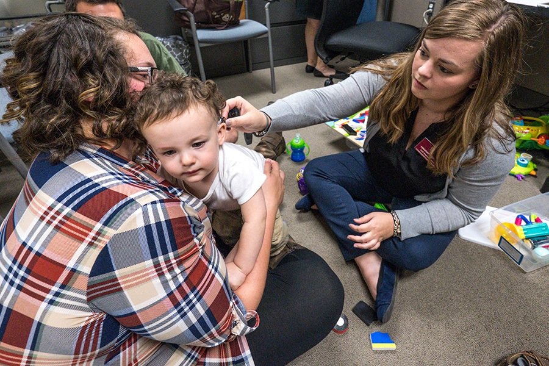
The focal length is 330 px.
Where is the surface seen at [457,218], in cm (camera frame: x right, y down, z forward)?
(65, 13, 118)

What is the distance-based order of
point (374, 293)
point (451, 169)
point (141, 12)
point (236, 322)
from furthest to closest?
point (141, 12)
point (374, 293)
point (451, 169)
point (236, 322)

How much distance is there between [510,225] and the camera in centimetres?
141

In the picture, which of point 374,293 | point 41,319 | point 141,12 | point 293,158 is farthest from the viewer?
point 141,12

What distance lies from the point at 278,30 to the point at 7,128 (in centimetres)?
248

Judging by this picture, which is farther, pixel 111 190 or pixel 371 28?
pixel 371 28

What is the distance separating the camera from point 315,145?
2.20 metres

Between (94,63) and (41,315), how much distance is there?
44 centimetres

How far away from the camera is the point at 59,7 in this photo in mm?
2496

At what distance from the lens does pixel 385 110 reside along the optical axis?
1194 millimetres

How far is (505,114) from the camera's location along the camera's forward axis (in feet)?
3.44

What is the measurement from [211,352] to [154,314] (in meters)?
0.23

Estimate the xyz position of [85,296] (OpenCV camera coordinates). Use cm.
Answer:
(-30, 18, 53)

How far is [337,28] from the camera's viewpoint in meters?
2.29

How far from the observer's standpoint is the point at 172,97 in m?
0.75

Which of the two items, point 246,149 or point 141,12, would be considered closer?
point 246,149

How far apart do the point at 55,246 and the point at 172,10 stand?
2784 mm

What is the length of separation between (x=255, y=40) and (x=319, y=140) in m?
1.53

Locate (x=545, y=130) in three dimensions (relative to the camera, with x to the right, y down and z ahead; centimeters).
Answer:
(159, -31, 195)

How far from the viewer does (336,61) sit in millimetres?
3266

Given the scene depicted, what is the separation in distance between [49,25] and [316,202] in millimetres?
1126

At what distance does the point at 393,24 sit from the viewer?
2.38 meters

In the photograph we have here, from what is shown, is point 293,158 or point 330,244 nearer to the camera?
point 330,244
